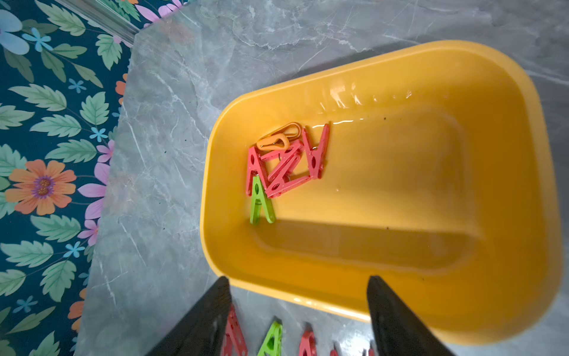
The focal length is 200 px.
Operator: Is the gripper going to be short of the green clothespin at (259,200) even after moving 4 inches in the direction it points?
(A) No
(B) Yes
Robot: B
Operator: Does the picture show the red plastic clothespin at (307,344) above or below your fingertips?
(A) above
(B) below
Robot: B
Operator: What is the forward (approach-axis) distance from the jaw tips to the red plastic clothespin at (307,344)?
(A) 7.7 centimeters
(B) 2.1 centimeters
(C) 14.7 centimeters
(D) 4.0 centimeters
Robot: D
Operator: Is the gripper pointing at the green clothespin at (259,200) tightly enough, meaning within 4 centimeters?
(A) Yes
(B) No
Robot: B
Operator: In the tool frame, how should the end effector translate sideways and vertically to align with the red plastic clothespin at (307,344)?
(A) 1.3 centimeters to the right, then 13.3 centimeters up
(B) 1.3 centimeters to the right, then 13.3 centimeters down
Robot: B
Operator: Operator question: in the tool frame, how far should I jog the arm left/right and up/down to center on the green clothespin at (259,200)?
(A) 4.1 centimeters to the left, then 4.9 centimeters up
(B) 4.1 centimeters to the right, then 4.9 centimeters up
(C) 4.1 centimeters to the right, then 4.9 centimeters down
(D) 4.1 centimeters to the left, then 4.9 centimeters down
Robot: D
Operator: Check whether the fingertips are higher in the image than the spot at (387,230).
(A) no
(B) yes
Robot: A
